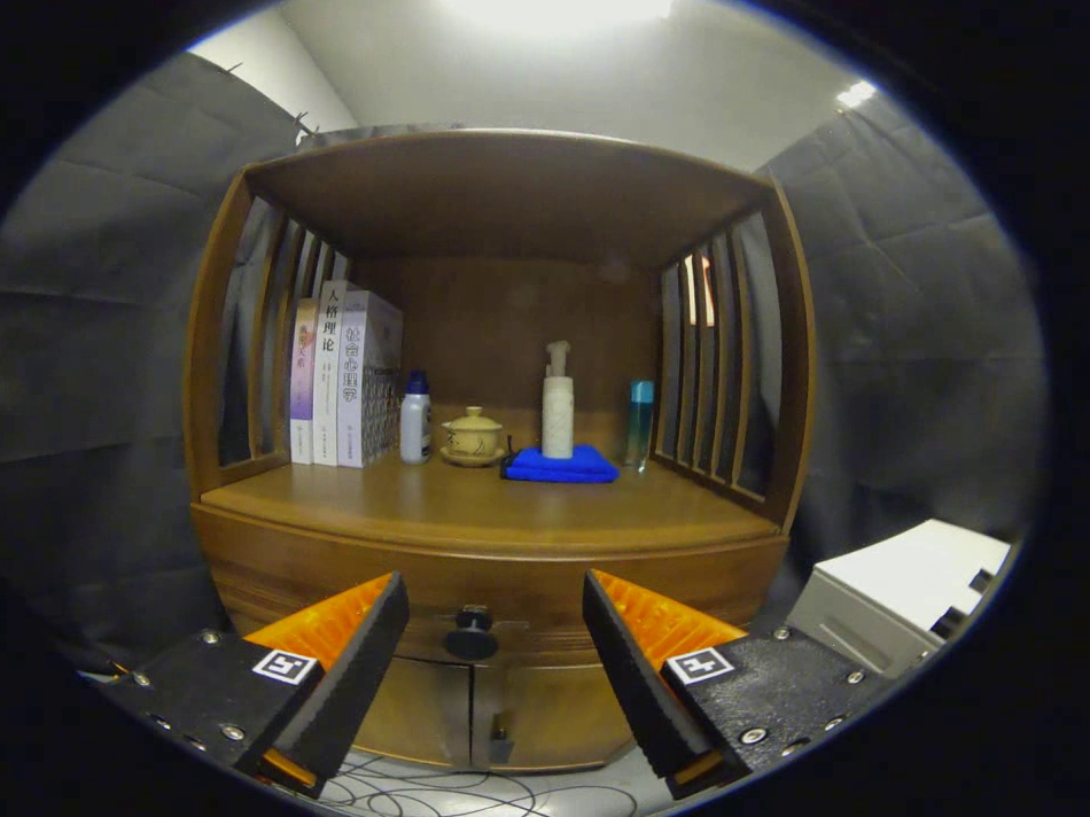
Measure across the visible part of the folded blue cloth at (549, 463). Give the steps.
Real span ≈ 12.9 cm
Edge pixels: (508, 463), (613, 463)
Span in the image = 613 - 508 = 105 px
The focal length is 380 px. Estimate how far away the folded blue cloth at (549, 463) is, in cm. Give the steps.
Distance from the camera = focal length * real span / span in the image = 380 * 12.9 / 105 = 46.7 cm
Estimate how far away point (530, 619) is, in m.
0.251
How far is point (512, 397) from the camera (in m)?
0.599
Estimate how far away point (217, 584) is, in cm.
25.8
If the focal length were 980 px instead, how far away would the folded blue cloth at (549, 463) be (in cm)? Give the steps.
Distance from the camera = focal length * real span / span in the image = 980 * 12.9 / 105 = 120.4 cm
